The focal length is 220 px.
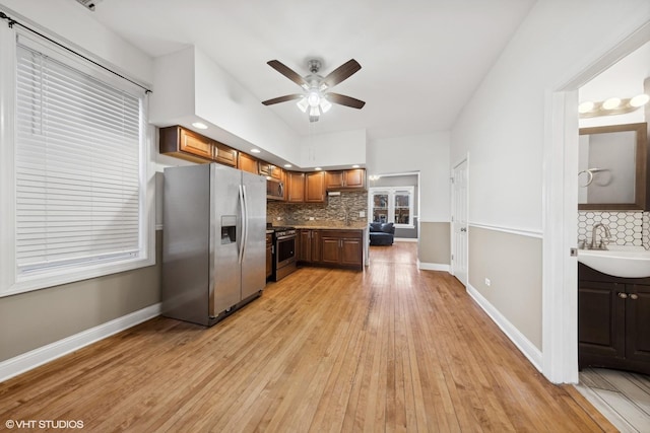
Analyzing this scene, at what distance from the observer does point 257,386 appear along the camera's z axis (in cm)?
154

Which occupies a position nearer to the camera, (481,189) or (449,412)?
(449,412)

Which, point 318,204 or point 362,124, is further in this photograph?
point 318,204

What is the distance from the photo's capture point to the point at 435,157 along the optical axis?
4723mm

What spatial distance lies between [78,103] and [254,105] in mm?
1799

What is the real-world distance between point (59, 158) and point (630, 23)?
386 cm

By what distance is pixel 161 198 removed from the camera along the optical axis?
2.62 metres

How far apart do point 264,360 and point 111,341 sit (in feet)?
5.00

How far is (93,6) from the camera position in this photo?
1.85 meters

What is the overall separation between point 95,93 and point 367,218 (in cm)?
454

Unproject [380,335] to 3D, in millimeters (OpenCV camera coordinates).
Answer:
(540, 1159, 2193)

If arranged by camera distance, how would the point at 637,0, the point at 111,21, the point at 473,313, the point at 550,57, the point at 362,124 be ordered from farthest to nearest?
1. the point at 362,124
2. the point at 473,313
3. the point at 111,21
4. the point at 550,57
5. the point at 637,0

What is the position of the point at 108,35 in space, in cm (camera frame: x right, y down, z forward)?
(-203, -169, 211)

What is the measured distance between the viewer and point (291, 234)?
4406 mm

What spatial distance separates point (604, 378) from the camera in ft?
5.29

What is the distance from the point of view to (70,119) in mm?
1980

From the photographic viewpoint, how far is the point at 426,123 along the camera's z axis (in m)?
4.26

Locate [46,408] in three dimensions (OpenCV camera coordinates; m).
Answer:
(-1.69, 1.16, 1.36)

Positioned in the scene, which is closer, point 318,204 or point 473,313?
point 473,313

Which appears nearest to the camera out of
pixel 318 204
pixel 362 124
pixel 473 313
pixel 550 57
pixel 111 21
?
pixel 550 57

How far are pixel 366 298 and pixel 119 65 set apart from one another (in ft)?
12.4

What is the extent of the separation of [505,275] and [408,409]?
67.5 inches

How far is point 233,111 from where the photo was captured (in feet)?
9.23
